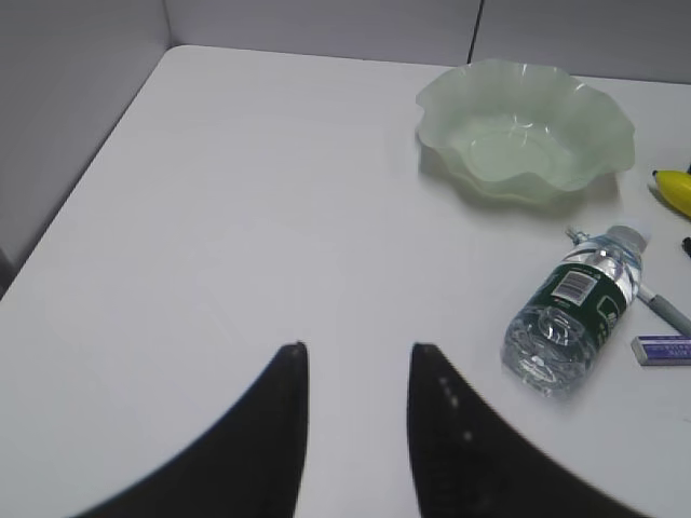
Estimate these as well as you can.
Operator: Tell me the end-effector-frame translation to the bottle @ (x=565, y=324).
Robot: It's 14.4 cm right, 10.8 cm down and 21.9 cm forward.
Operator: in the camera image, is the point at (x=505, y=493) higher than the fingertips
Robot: No.
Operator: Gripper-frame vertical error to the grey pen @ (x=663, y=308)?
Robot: Shift 13.2 cm down.
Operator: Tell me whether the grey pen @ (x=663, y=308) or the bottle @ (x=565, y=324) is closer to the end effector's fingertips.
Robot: The bottle — that one's closer.
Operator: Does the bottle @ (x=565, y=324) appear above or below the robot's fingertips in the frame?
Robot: The bottle @ (x=565, y=324) appears above the robot's fingertips in the frame.
